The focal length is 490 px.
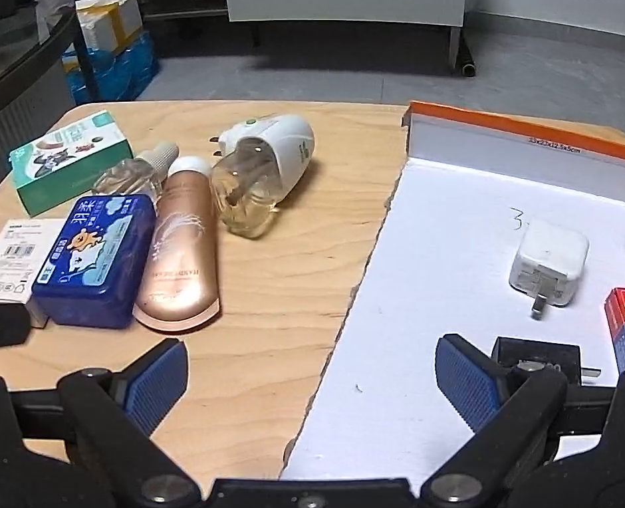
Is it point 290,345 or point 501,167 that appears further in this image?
point 501,167

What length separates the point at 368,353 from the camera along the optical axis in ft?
0.827

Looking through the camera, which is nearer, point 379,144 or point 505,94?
point 379,144

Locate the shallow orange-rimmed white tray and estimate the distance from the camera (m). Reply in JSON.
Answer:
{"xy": [463, 280], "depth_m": 0.281}

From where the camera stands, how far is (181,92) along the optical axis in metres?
1.268

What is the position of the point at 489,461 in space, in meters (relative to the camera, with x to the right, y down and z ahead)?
(0.025, 0.030, 0.064)

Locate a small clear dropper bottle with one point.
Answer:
(138, 172)

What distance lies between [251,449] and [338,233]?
0.151m

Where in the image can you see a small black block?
(537, 353)

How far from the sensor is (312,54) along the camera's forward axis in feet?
4.504

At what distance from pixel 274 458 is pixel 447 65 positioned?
131.6 centimetres

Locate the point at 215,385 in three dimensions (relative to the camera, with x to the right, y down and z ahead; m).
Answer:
(-0.049, 0.067, 0.244)

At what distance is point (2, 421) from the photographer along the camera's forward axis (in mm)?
67

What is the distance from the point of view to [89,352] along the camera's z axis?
260 millimetres

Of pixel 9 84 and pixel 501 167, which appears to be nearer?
pixel 501 167

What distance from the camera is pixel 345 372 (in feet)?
0.802

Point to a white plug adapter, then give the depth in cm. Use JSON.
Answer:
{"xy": [550, 262], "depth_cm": 24.9}

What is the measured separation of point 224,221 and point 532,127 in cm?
22.1

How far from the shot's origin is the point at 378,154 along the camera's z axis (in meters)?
0.375

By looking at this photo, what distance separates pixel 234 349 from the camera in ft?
0.853

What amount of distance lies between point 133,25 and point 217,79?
0.289 m
